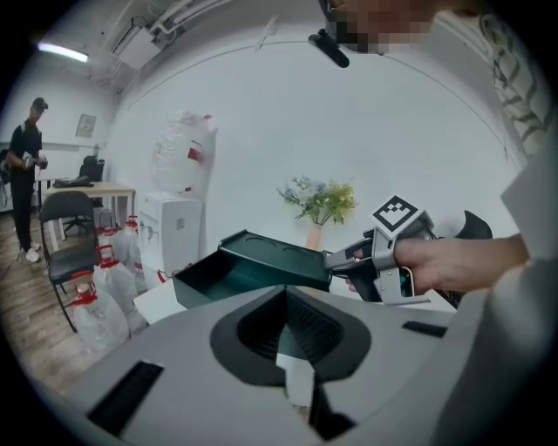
### which of point 181,300 and the drawer near 210,275 does the camera see from farther away
drawer near 210,275

### What is the distance between point 308,152 and the drawer near 210,275, measured point to point, in millimetres? Digits only.
635

### Is the camera more than 1100 mm away from point 384,152? True or false?
False

### What is the true 3D distance from point 234,106 to point 324,148, in millimetres? Digits only.
623

